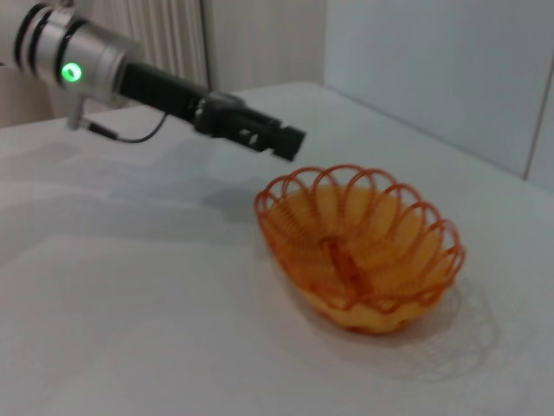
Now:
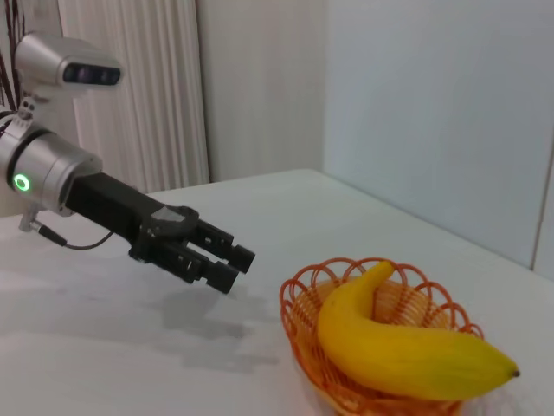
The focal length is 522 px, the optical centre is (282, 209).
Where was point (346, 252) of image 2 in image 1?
[342, 162]
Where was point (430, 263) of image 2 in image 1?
[425, 172]
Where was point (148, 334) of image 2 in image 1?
[146, 235]
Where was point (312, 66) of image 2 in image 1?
out of view
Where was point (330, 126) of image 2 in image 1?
[331, 36]
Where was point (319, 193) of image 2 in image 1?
[319, 106]
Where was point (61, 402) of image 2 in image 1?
[64, 294]
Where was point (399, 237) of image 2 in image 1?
[396, 148]
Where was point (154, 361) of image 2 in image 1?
[152, 259]
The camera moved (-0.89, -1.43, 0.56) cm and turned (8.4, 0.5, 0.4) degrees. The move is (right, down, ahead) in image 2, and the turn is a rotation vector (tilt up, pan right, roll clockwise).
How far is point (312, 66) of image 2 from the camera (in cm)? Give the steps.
In image 1: out of view, so can't triangulate
Estimated depth ≈ 119.1 cm
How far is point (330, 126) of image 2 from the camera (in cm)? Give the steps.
In image 1: (331, 36)
Lens distortion: small
Without the rotation = (331, 36) rotated by (-8.4, -0.5, -0.4) degrees = (324, 117)
Shift in y = 117 - 126 = -9 px, too small to triangulate
Estimated depth ≈ 80.2 cm
